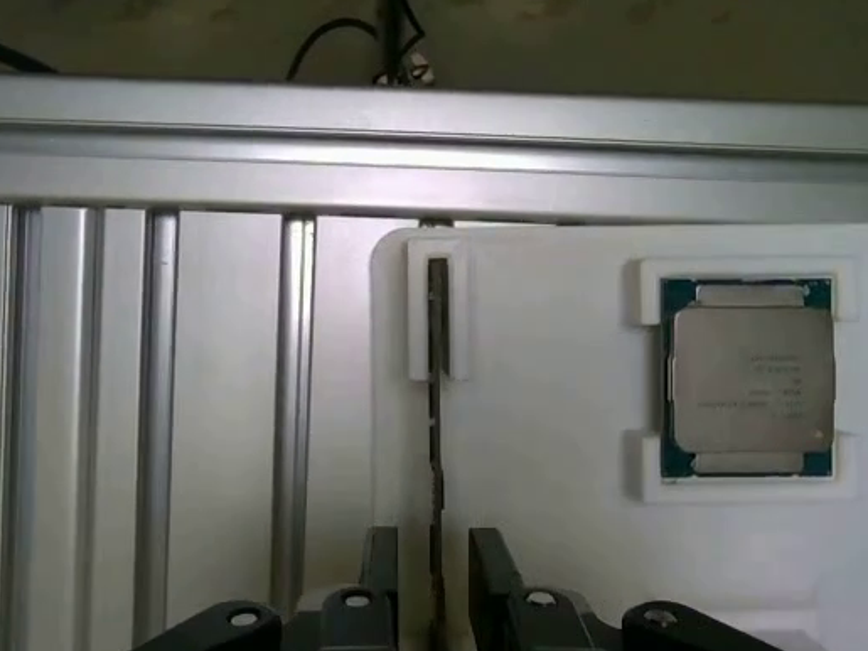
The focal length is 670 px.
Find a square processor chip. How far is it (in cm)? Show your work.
Position in the image: (745, 343)
Edges: (748, 280), (748, 474)
Span in pixels = 474 - 280 = 194 px
True span ≈ 5.1 cm
Distance from the camera = focal length × true span / span in pixels = 670 × 5.1 / 194 = 17.6 cm
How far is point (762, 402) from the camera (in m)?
0.170
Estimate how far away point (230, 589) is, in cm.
18.9
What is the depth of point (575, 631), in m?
0.099
